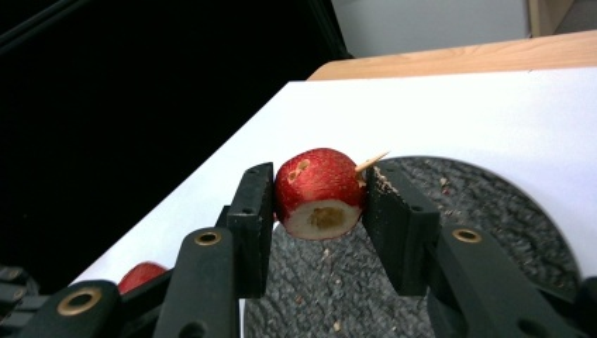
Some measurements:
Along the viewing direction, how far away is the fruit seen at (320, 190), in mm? 87 mm
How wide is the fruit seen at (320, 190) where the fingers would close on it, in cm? 2.8 cm
